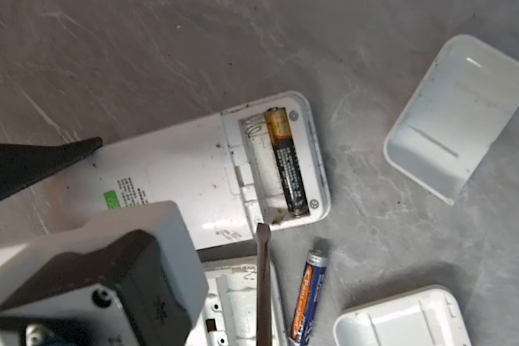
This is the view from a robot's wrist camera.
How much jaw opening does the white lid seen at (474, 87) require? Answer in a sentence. The white lid seen at (474, 87) has a width of 3.7 centimetres.
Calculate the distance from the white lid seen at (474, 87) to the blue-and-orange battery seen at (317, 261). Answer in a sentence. The segment joining the white lid seen at (474, 87) and the blue-and-orange battery seen at (317, 261) has a length of 9.5 centimetres.
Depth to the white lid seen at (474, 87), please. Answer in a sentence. The white lid seen at (474, 87) appears at a camera distance of 18.5 centimetres.
